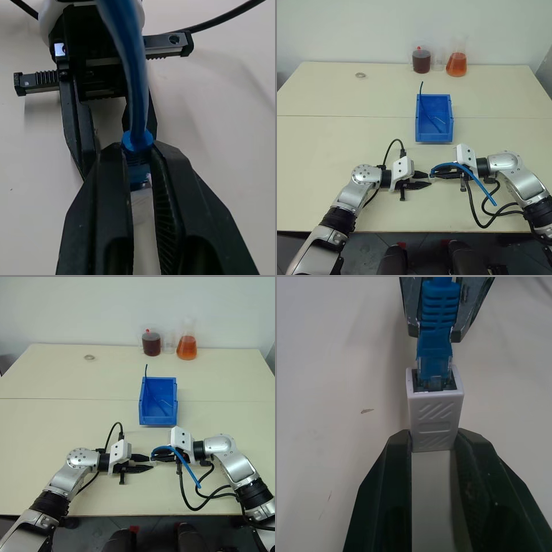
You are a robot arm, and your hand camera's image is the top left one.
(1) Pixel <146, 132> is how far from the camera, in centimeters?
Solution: 9.4
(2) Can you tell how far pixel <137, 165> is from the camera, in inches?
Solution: 3.9
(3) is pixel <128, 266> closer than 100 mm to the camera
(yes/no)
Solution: Yes.
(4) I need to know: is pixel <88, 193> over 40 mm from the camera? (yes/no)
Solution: Yes.
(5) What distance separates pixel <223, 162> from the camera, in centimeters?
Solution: 19.0
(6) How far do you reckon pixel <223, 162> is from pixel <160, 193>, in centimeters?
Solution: 12.2
